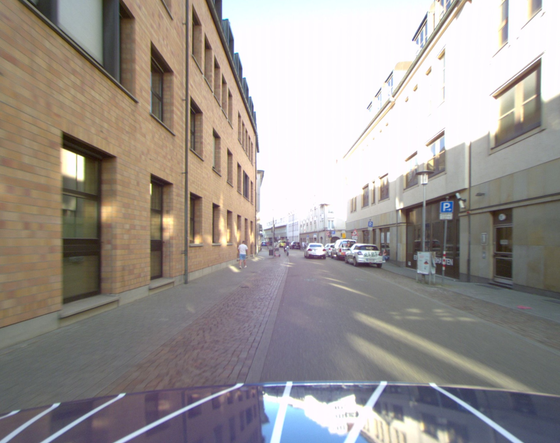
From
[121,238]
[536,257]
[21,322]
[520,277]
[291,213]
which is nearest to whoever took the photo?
[21,322]

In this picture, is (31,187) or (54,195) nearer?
(31,187)

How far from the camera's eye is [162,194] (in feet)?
31.2

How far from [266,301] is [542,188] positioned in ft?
28.5

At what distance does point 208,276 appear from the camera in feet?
42.6

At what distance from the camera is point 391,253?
68.9 feet

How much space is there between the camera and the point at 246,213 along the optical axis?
923 inches

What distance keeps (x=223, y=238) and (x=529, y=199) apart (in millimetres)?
13361

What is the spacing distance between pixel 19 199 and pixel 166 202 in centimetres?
514

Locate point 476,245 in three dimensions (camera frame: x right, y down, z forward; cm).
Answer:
(799, 99, 1094)

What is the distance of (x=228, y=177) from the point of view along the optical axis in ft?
61.2

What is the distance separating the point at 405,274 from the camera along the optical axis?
50.6ft

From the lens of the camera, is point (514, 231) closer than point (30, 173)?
No

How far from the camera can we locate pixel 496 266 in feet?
32.5

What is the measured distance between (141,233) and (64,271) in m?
2.14

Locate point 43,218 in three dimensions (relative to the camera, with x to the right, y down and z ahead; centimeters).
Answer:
(-387, -2, 474)

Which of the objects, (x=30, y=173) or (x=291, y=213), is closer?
(x=30, y=173)

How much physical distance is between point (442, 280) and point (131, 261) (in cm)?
1357

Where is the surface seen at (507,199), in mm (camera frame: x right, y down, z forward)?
(7831, -727, 9366)

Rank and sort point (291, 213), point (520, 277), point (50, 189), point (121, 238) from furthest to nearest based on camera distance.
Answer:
point (291, 213) → point (520, 277) → point (121, 238) → point (50, 189)

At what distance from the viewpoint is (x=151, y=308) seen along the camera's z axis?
22.9 ft

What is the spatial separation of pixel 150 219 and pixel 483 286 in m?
12.5

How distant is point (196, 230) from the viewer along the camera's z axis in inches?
490
